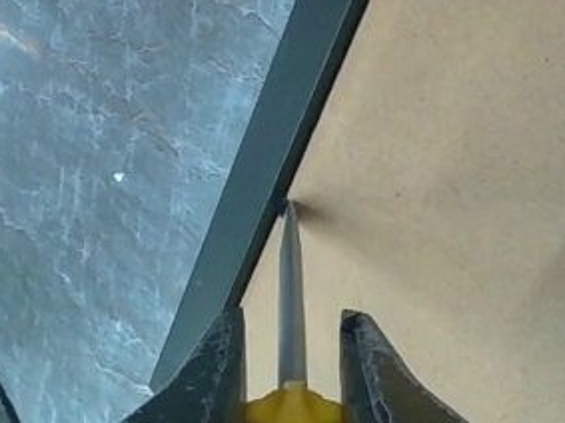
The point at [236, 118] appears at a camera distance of 27.2 cm.
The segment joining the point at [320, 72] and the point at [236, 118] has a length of 6.5 cm.
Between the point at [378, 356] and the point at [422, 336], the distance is 8.2 cm.
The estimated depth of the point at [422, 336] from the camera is 19.7 cm.
